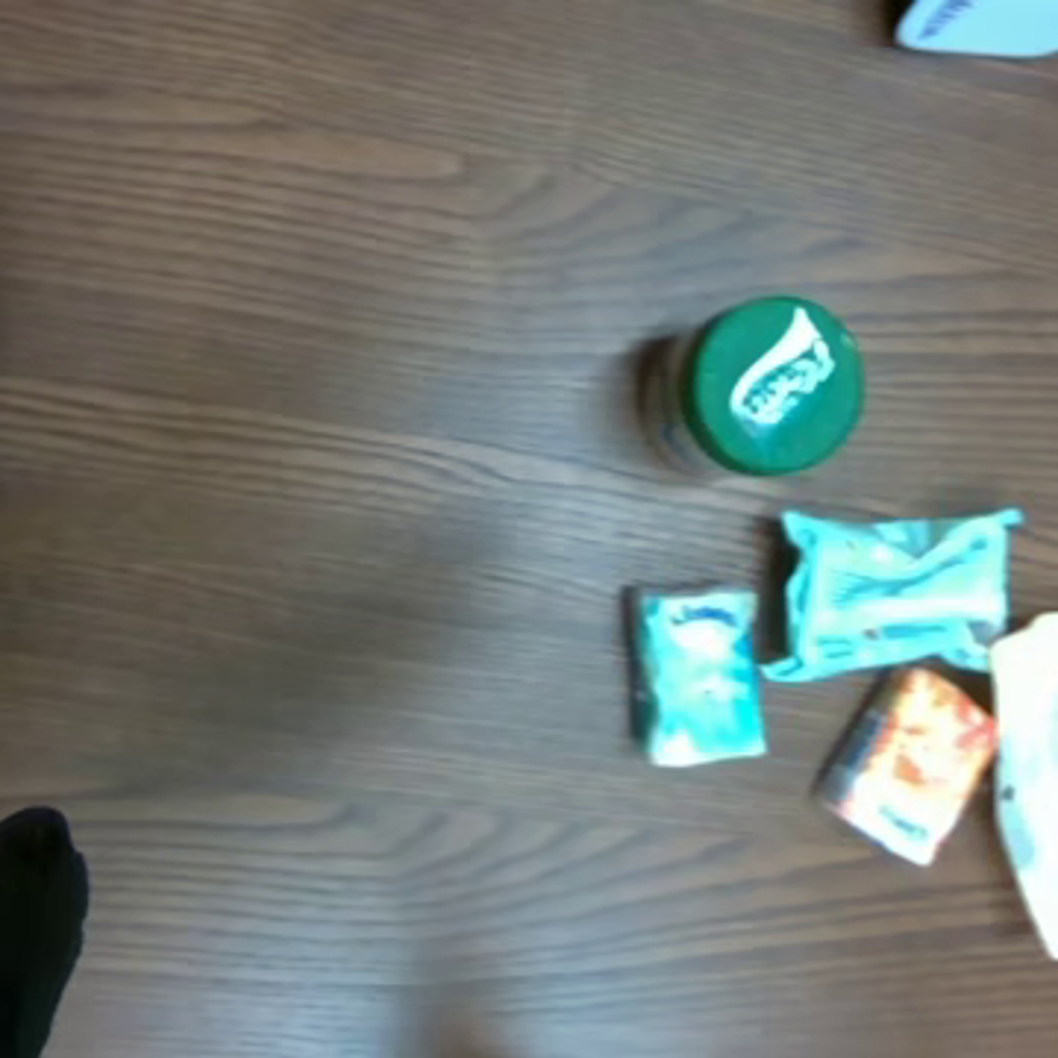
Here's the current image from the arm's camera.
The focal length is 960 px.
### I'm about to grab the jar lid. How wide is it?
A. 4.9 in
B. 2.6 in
B.

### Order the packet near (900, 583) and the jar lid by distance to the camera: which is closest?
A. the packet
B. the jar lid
B.

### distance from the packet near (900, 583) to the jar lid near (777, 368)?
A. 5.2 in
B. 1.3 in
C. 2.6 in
A.

